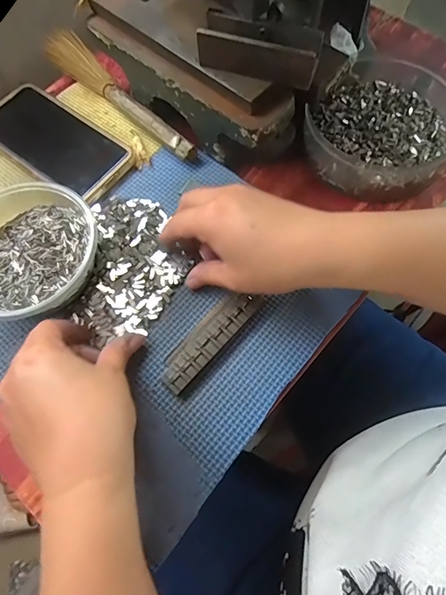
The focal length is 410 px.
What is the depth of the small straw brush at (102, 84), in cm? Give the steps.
Edge pixels: (51, 34), (184, 159)
Real size across the view ~ 18.3 cm
Size in pixels = sqrt((184 - 51)**2 + (159 - 34)**2) = 183 px
Depth = focal length * real size / size in pixels = 410 * 18.3 / 183 = 41.0 cm
